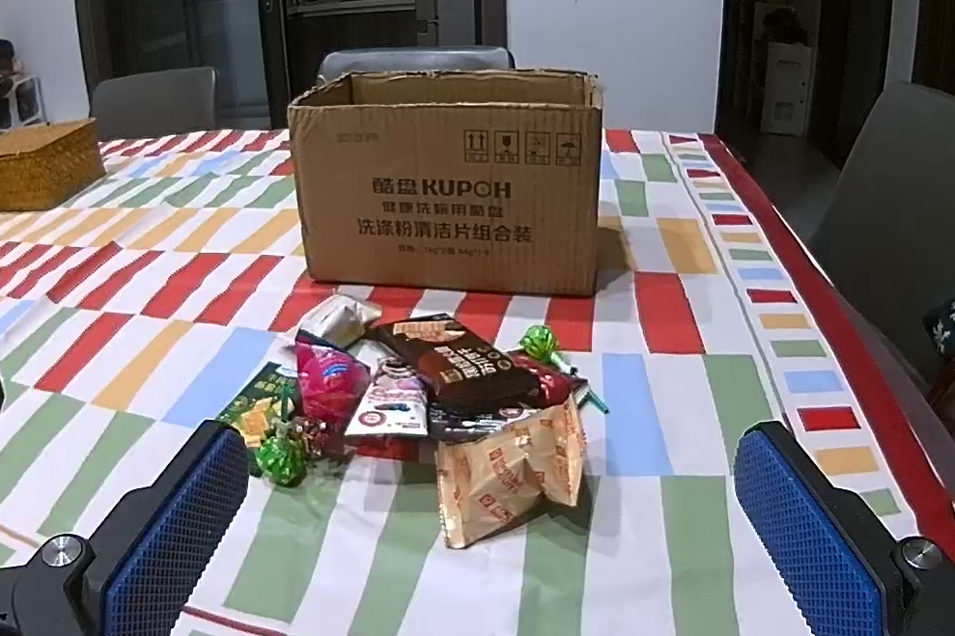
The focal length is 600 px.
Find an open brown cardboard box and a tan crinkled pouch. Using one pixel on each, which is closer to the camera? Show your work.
Open brown cardboard box: at (448, 182), depth ~ 43.3 cm
Tan crinkled pouch: at (511, 475), depth ~ 26.6 cm
Comparison: 26.6 < 43.3
Closer to the camera: tan crinkled pouch
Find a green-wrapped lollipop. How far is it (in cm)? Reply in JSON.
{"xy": [281, 459], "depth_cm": 29.1}
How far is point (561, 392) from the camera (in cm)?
34.8
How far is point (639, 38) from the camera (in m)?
1.540
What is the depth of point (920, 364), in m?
0.650
